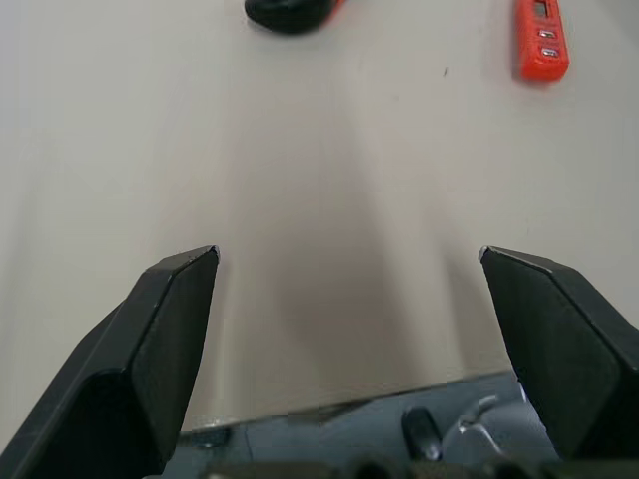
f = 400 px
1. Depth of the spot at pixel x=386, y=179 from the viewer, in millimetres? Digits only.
134
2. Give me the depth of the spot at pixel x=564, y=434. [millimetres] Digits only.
68
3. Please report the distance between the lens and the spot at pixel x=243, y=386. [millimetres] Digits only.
103
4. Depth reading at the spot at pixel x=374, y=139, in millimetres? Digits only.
141
